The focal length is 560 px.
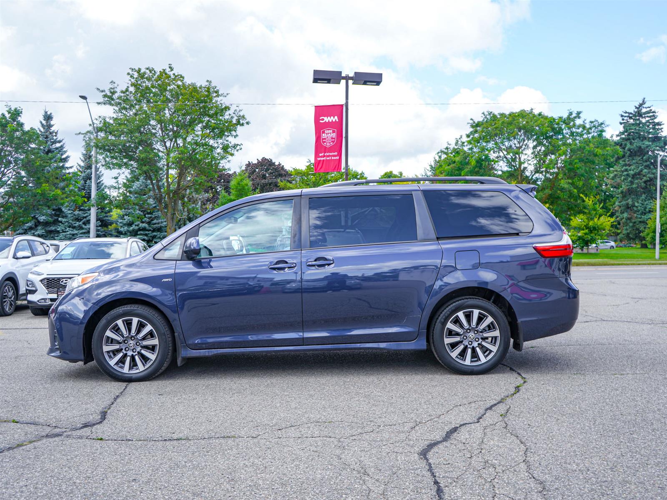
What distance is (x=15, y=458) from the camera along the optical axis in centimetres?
349

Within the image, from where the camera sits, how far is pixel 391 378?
17.7ft

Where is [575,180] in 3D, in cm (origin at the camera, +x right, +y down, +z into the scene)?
(1354, -389, 3122)

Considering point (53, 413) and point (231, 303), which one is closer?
point (53, 413)

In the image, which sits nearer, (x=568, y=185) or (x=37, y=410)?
(x=37, y=410)

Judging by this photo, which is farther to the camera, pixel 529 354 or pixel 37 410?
pixel 529 354

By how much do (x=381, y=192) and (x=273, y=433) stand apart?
2.70m

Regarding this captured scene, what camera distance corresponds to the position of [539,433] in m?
3.83

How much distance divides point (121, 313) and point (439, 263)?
10.1ft

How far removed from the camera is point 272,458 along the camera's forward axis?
3434 mm

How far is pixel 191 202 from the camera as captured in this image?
38.2 meters

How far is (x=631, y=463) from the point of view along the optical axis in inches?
131

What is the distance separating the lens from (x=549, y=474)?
317cm

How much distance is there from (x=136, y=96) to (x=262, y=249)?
922 inches

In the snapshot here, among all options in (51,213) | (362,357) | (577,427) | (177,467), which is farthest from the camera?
(51,213)

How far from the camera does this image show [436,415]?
4.23 m

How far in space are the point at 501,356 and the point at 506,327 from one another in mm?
289

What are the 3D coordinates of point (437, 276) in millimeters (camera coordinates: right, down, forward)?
(1009, 260, 5379)

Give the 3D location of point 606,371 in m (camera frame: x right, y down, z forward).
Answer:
(2.74, 1.22, 5.59)

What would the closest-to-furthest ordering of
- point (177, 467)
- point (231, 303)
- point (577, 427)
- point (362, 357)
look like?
point (177, 467)
point (577, 427)
point (231, 303)
point (362, 357)

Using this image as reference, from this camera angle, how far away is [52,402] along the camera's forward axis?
4727mm

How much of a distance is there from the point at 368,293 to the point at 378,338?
17.7 inches

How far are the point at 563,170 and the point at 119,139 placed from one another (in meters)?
23.7
